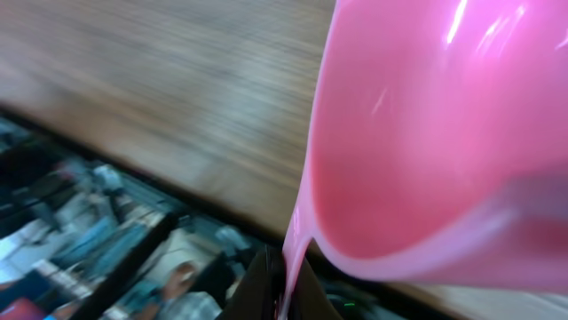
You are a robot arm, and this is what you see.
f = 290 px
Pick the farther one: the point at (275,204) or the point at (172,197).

the point at (172,197)

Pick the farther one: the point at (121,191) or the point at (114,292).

the point at (121,191)

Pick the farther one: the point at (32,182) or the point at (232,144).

the point at (32,182)

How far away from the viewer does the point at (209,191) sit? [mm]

361 mm, roughly.

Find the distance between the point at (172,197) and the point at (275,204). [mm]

It's about 154 mm.

